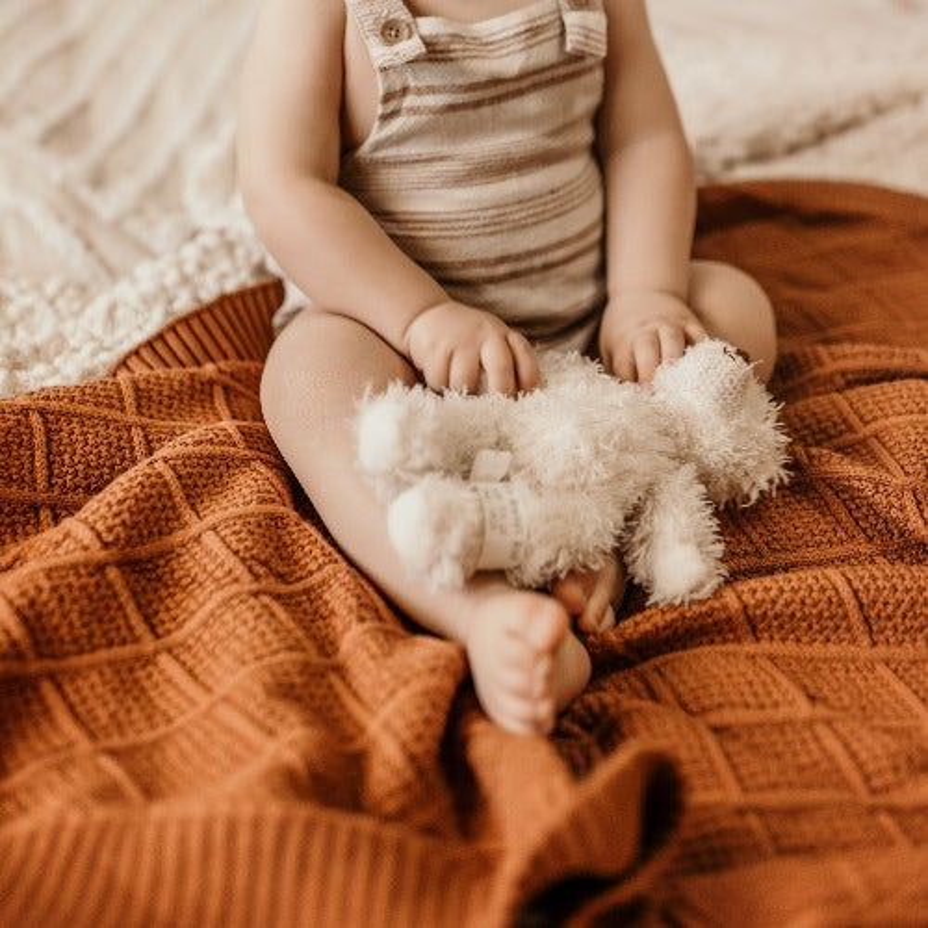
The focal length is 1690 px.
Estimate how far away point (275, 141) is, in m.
1.07
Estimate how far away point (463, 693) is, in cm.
90.5
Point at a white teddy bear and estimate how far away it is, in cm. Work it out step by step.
Position in the image: (576, 470)
Edge pixels: (372, 485), (784, 455)
Size in pixels = √((784 − 372)² + (485 − 455)²) = 413 px
Real size ≈ 23.3 cm
Depth = focal length × real size / size in pixels = 1690 × 23.3 / 413 = 95.3 cm
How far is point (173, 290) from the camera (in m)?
1.20
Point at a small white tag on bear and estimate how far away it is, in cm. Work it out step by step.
Position in the image: (500, 526)
Edge pixels: (498, 481), (503, 568)
Size in pixels = √((503 − 498)² + (568 − 481)²) = 87 px
Real size ≈ 4.7 cm
Depth = focal length × real size / size in pixels = 1690 × 4.7 / 87 = 91.3 cm
